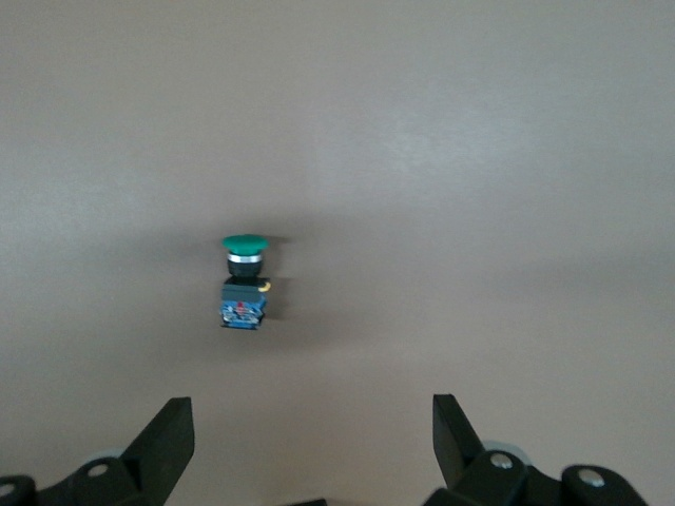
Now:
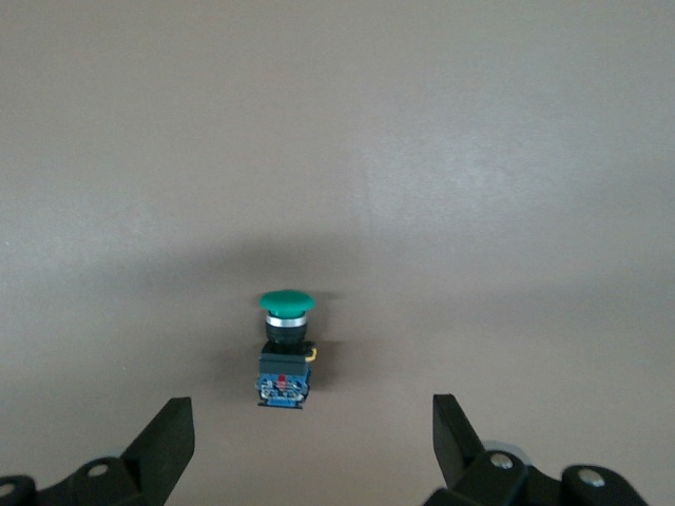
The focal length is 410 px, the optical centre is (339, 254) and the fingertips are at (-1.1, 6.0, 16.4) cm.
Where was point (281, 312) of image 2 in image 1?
[239, 250]
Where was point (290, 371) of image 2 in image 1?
[247, 298]
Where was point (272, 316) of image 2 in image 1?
[232, 254]
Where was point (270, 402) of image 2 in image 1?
[231, 324]
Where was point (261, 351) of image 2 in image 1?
[223, 283]
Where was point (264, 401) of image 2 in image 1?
[226, 323]
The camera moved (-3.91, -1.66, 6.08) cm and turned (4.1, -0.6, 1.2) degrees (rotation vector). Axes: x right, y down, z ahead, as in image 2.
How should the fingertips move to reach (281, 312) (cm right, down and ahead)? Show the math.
In image 1: (239, 250)
Lens distortion: small
With the camera's turn undone = (239, 250) rotated by (-4.1, 0.6, -1.2) degrees = (244, 281)
Parallax in x = 244 - 281 = -37 px
Pixels from centre = 244 - 339 = -95 px
Depth = (focal length * move right - pixels from centre * move ahead) / parallax = (410 * (-3.91) - (-95) * 6.08) / (-37) = (-1603.1 - (-577.6)) / (-37) = -1025.5 / (-37) = 27.7 cm
Right of the camera = (x - centre x) * depth / focal length = (281 - 339) * 27.7 / 410 = -3.9 cm
Down from the camera = (y - centre y) * depth / focal length = (312 - 254) * 27.7 / 410 = 3.9 cm
Offset = (right, down, depth) - fingertips = (-3.9, 3.9, 27.7) - (-1.1, 6.0, 16.4) = (-2.8, -2.1, 11.3) cm
Is that point where the fingertips would close? no
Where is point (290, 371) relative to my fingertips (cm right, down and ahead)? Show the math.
In image 1: (247, 298)
Lens distortion: small
With the camera's turn undone = (247, 298) rotated by (-4.1, 0.6, -1.2) degrees = (252, 330)
Parallax in y = 330 - 371 = -41 px
Pixels from centre = 330 - 254 = 76 px
Depth = (focal length * move down - pixels from centre * move ahead) / parallax = (410 * (-1.66) - 76 * 6.08) / (-41) = (-680.6 - 462.08) / (-41) = -1142.68 / (-41) = 27.9 cm
Right of the camera = (x - centre x) * depth / focal length = (290 - 339) * 27.9 / 410 = -3.3 cm
Down from the camera = (y - centre y) * depth / focal length = (371 - 254) * 27.9 / 410 = 8.0 cm
Offset = (right, down, depth) - fingertips = (-3.3, 8.0, 27.9) - (-1.1, 6.0, 16.4) = (-2.2, 2.0, 11.5) cm
Is that point where the fingertips would close? no
